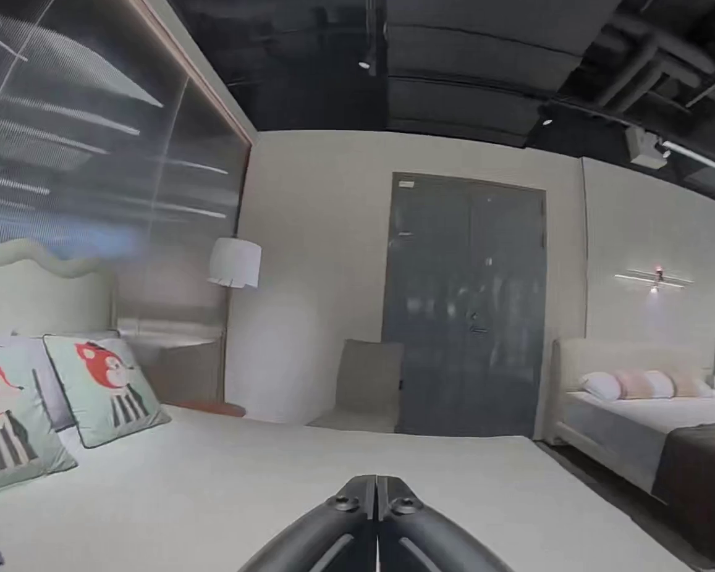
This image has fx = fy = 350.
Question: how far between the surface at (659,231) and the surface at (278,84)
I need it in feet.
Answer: 14.3 ft

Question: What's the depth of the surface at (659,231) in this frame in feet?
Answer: 9.2 ft

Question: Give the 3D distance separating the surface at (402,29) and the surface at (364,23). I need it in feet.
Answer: 4.2 ft

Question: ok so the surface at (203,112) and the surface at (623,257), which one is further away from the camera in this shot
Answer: The surface at (623,257)

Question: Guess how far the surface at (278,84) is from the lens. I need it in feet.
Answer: 11.0 ft

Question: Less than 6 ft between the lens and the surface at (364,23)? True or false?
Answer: False

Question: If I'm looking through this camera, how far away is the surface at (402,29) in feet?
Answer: 6.2 ft

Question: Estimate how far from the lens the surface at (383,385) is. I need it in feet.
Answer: 6.5 ft

